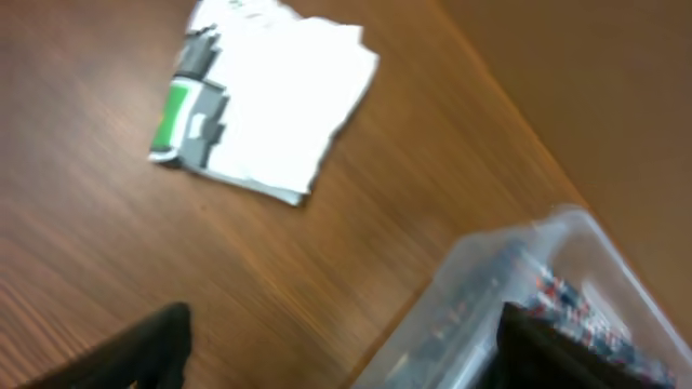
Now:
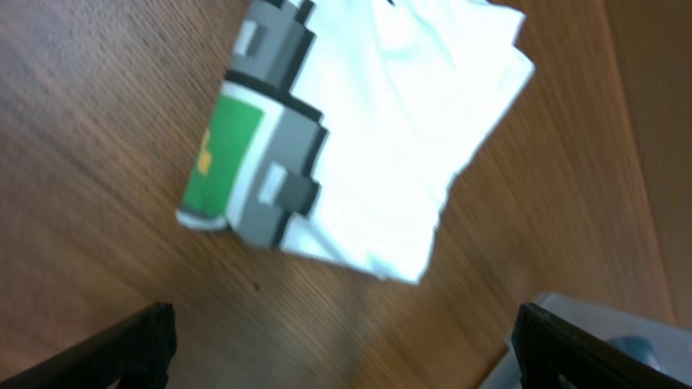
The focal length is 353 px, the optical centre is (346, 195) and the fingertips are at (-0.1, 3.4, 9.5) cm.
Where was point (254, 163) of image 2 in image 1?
[186, 116]
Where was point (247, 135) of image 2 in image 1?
[180, 100]
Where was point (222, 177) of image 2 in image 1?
[169, 125]
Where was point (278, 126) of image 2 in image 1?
[199, 94]
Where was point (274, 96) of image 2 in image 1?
[196, 79]
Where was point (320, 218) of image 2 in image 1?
[226, 144]
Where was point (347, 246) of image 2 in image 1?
[250, 165]
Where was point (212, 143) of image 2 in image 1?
[164, 109]
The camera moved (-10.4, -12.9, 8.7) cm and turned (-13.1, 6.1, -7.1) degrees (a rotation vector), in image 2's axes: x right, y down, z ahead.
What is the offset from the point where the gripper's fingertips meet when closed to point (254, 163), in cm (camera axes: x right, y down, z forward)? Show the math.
Same point in image 1: (186, 116)
Lens distortion: small
Corrected for the turn = (186, 116) rotated by (13.1, -6.1, 7.1) degrees = (139, -8)
Parallax in y = -8 - 163 = -171 px
Pixels from centre = -8 - 195 = -203 px
Depth = (focal length * move down - pixels from centre * move ahead) / parallax = (353 * (-12.9) - (-203) * 8.7) / (-171) = (-4553.7 - (-1766.1)) / (-171) = -2787.6 / (-171) = 16.3 cm
Right of the camera = (x - centre x) * depth / focal length = (254 - 346) * 16.3 / 353 = -4.2 cm
Down from the camera = (y - centre y) * depth / focal length = (163 - 195) * 16.3 / 353 = -1.5 cm
Offset = (right, down, depth) - fingertips = (-4.2, -1.5, 16.3) - (-0.1, 3.4, 9.5) = (-4.1, -4.9, 6.8) cm
Would closing now pinch that exact spot? no
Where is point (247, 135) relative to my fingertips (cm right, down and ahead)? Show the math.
Same point in image 1: (180, 100)
Lens distortion: small
Corrected for the turn = (180, 100) rotated by (13.1, -6.1, 7.1) degrees = (131, -30)
Parallax in y = -30 - 135 = -165 px
Pixels from centre = -30 - 195 = -225 px
Depth = (focal length * move down - pixels from centre * move ahead) / parallax = (353 * (-12.9) - (-225) * 8.7) / (-165) = (-4553.7 - (-1957.5)) / (-165) = -2596.2 / (-165) = 15.7 cm
Right of the camera = (x - centre x) * depth / focal length = (247 - 346) * 15.7 / 353 = -4.4 cm
Down from the camera = (y - centre y) * depth / focal length = (135 - 195) * 15.7 / 353 = -2.7 cm
Offset = (right, down, depth) - fingertips = (-4.4, -2.7, 15.7) - (-0.1, 3.4, 9.5) = (-4.3, -6.1, 6.2) cm
Would closing now pinch that exact spot? no
